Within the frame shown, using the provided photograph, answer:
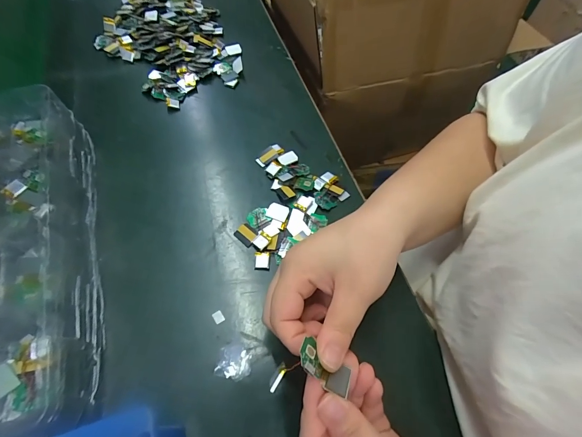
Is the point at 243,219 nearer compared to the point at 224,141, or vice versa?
the point at 243,219

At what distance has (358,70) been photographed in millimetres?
502

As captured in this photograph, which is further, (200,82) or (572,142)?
(200,82)

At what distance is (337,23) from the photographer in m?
0.448

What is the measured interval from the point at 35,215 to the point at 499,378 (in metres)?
0.358

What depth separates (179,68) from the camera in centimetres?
44.1

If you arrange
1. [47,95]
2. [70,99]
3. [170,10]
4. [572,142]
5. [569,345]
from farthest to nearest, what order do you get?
[170,10]
[70,99]
[47,95]
[572,142]
[569,345]

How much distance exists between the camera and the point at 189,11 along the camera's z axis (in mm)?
506

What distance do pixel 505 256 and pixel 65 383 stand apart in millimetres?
299

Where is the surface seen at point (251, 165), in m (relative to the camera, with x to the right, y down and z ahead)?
(-0.046, -0.062, 0.378)

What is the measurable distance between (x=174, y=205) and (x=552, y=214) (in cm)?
32.2

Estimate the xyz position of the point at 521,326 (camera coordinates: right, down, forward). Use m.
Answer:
(0.132, 0.062, 0.185)

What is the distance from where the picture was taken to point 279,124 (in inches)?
16.35

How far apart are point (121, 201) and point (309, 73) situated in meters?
0.352

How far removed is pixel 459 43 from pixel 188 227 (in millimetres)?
529

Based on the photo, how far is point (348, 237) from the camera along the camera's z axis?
0.756ft

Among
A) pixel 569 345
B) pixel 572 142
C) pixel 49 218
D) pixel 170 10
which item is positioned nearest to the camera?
pixel 569 345

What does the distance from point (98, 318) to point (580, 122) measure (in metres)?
0.375

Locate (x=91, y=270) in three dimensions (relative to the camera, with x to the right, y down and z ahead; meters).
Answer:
(-0.170, 0.044, 0.276)

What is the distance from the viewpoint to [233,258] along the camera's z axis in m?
0.316

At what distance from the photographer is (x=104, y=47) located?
45.9 centimetres

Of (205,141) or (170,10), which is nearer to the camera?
(205,141)

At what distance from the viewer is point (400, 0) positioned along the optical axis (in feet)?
1.513
